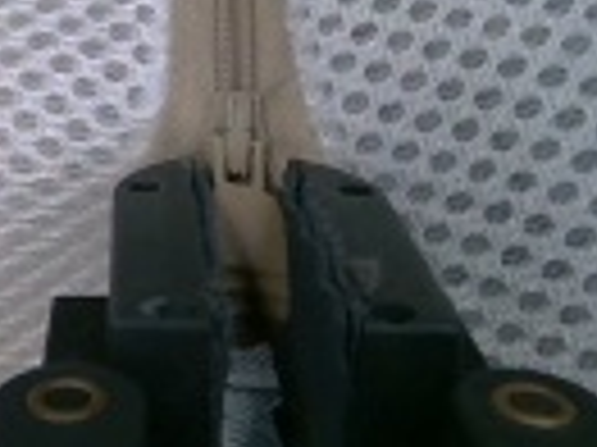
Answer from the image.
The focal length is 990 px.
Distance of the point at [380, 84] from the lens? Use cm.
Close to 10.9 cm.

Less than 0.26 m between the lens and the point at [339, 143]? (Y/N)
Y

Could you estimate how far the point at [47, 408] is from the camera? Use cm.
I'd estimate 6.8 cm.

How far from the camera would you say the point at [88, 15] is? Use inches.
Around 4.4 in.

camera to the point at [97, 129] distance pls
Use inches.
The depth is 4.3 in.

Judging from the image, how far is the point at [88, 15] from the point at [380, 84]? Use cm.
It comes to 3.4 cm.

